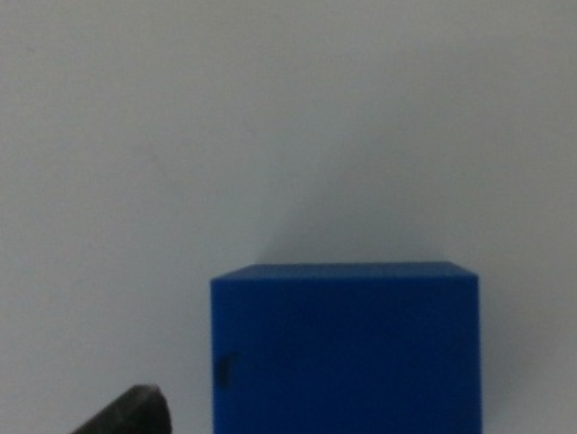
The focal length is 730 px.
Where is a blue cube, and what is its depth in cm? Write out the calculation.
Pixel: (347, 338)
Edges: (215, 403), (480, 398)
Apparent size = sqrt((480 - 215)^2 + (403 - 398)^2) = 265 px
Real size ≈ 4.8 cm
Distance = focal length * real size / apparent size = 730 * 4.8 / 265 = 13.2 cm
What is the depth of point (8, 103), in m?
0.183
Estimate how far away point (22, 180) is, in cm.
18.3
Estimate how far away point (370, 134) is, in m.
0.180
